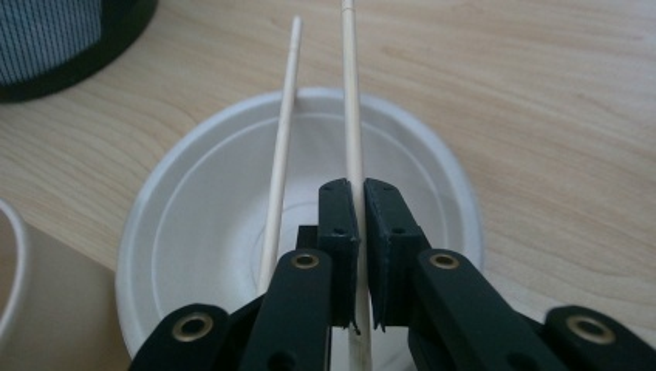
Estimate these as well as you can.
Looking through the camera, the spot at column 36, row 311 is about 0.092 meters away.
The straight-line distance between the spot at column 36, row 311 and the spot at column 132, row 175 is 0.123 meters.
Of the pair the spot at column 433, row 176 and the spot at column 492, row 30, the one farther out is the spot at column 492, row 30.
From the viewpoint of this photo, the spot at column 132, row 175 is 0.202 meters away.
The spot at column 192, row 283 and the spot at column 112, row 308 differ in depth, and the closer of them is the spot at column 112, row 308.
